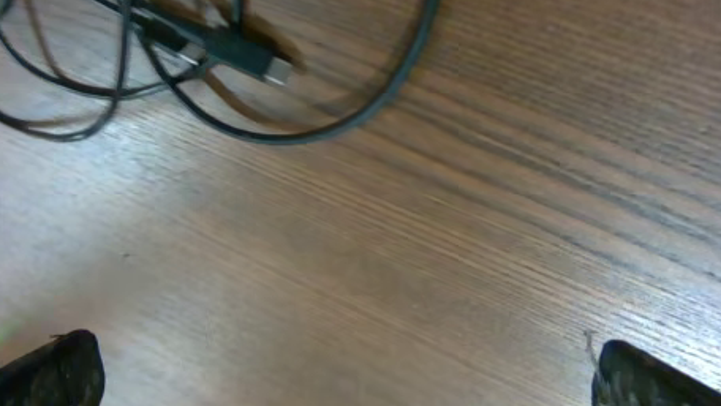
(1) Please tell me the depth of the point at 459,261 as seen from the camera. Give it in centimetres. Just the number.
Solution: 19.2
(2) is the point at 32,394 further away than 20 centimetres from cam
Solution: no
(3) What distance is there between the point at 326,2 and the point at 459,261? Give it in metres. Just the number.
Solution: 0.104
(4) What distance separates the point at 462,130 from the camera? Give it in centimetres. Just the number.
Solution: 17.0
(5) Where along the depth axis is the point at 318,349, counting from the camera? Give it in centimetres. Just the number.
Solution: 23.8
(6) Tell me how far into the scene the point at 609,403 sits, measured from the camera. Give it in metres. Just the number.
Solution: 0.092
